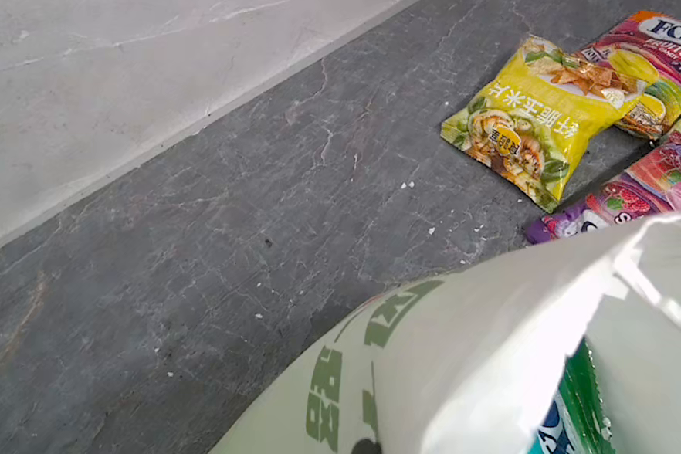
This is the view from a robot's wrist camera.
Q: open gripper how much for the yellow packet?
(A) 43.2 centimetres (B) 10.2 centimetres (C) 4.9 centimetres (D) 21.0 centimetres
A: B
